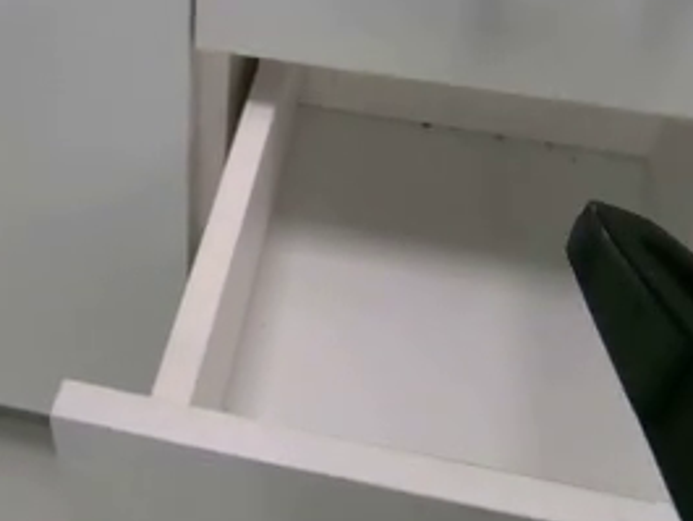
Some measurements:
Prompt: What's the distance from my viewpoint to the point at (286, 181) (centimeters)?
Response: 65.8 centimeters.

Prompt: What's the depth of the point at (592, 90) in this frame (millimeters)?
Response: 469 millimeters.

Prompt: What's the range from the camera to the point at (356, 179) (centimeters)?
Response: 67.1 centimeters.

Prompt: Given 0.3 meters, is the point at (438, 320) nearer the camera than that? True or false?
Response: False.

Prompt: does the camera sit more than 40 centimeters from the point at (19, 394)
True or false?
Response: True.

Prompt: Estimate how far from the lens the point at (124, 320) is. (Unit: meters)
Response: 0.641 meters.

